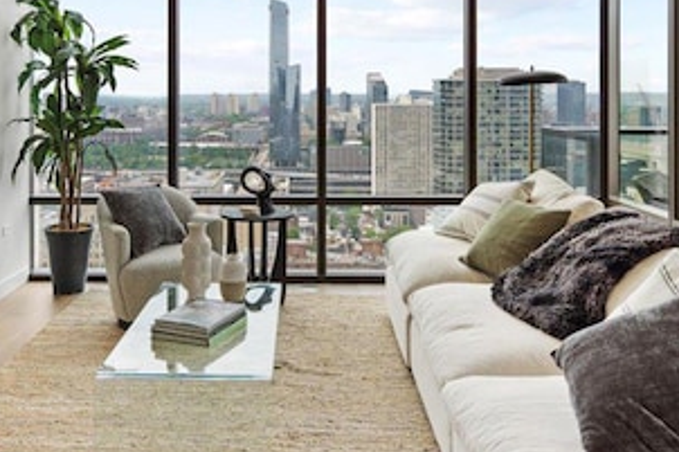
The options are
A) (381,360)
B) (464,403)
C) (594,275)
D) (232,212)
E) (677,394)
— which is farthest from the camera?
(232,212)

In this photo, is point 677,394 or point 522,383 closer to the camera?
point 677,394

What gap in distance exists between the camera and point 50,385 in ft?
13.8

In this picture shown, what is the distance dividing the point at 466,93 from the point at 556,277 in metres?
3.19

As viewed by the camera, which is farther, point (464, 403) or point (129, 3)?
point (129, 3)

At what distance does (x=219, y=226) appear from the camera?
12.4ft

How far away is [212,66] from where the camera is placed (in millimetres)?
6624

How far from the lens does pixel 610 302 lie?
330 centimetres

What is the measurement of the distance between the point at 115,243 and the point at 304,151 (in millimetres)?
1896

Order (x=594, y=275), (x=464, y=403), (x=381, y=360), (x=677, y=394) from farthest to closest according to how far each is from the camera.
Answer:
1. (x=381, y=360)
2. (x=594, y=275)
3. (x=464, y=403)
4. (x=677, y=394)

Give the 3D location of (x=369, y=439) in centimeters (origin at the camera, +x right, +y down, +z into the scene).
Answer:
(11, 81, 354)

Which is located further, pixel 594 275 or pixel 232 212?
pixel 232 212

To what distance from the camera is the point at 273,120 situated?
666 cm

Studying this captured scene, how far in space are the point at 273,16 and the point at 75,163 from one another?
5.59 feet

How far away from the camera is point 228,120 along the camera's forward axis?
6.65 m

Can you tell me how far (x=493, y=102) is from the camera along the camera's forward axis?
6.58 meters

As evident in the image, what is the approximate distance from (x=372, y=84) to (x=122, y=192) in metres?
2.12

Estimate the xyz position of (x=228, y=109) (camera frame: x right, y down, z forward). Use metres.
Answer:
(-0.79, -0.83, 6.65)

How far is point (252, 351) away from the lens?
9.89ft

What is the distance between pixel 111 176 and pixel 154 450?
12.4ft

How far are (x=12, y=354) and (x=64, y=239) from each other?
150cm

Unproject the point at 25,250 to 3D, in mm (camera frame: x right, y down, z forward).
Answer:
(-2195, 174, 6569)

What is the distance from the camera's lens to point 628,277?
10.9ft
